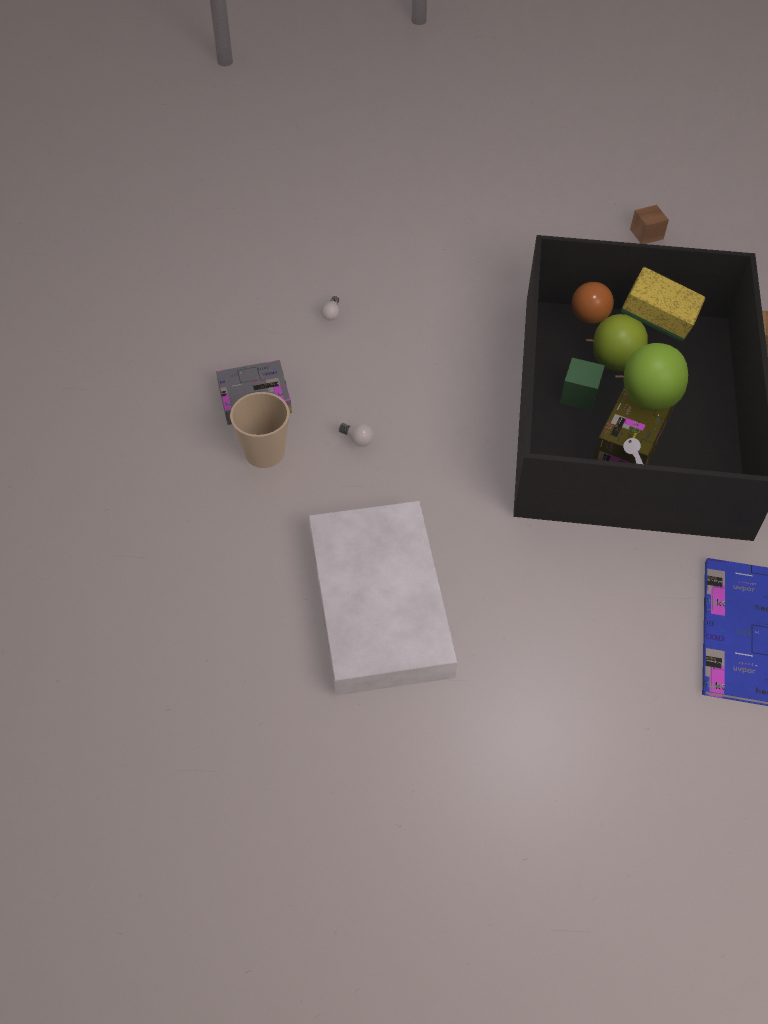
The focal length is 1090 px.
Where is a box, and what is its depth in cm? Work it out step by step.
Position in the image: (380, 598)
Opposite edges: (322, 606), (439, 587)
Size in pixels = sqrt((439 - 322)**2 + (606 - 587)**2) = 119 px
Actual size ~ 13.7 cm
Depth = focal length * actual size / size in pixels = 1090 * 13.7 / 119 = 125.5 cm
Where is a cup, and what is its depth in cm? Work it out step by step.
Position in the image: (260, 421)
Opposite edges: (259, 392), (259, 467)
Size in pixels = 467 - 392 = 75 px
Actual size ~ 9.7 cm
Depth = focal length * actual size / size in pixels = 1090 * 9.7 / 75 = 141.0 cm
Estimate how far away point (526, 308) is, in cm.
159.3
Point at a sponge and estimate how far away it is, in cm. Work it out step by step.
Position in the image: (663, 304)
Opposite edges: (631, 288), (695, 320)
Size in pixels = sqrt((695 - 631)**2 + (320 - 288)**2) = 72 px
Actual size ~ 9.5 cm
Depth = focal length * actual size / size in pixels = 1090 * 9.5 / 72 = 143.8 cm
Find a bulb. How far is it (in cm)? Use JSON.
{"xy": [357, 434], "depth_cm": 142.3}
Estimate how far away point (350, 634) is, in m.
1.235
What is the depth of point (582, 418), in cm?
147.3
